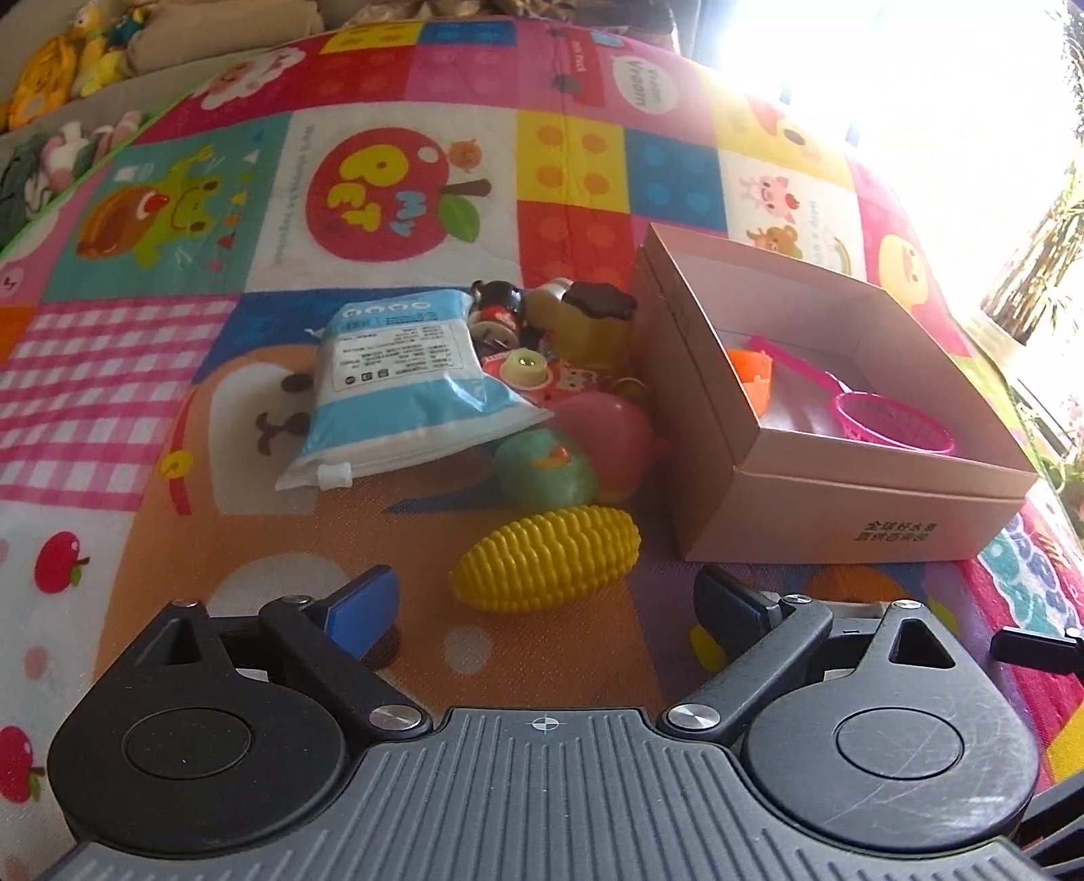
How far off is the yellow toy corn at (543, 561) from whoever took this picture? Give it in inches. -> About 6.0 inches
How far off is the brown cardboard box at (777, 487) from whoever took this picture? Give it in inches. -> About 6.3 inches
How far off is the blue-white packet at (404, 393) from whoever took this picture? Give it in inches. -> About 7.1 inches
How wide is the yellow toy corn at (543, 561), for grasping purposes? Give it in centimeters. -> About 3.0 centimeters
